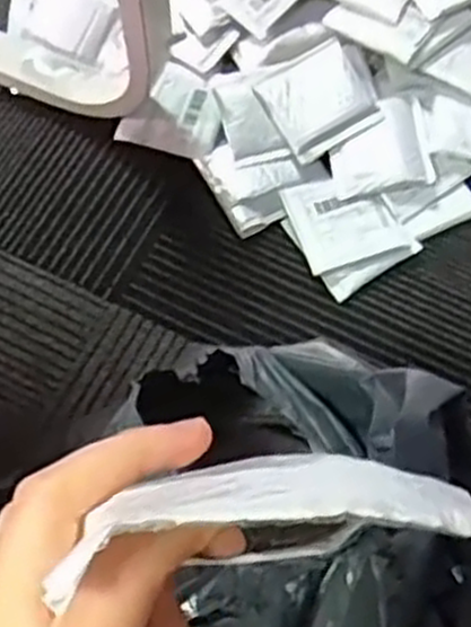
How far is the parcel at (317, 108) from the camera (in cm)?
97.4
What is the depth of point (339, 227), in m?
0.947
